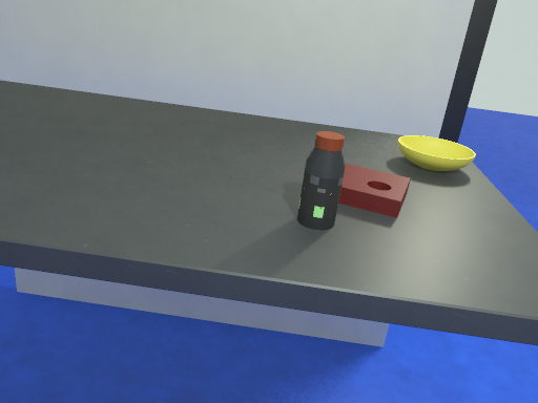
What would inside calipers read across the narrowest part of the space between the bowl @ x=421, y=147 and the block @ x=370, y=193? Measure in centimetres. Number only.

9.8

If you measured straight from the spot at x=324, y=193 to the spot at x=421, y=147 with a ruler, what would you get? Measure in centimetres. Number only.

39.6

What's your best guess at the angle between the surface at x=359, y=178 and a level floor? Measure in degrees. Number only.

0

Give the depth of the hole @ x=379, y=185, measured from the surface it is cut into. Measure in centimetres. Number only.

0.9

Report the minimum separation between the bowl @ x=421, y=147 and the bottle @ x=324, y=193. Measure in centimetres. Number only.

25.7

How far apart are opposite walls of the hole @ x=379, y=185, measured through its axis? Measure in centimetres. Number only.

3.1

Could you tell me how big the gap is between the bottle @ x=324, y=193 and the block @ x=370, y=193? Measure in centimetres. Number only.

4.8

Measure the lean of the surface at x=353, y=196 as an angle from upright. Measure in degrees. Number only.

1

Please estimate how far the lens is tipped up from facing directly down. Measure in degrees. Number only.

67

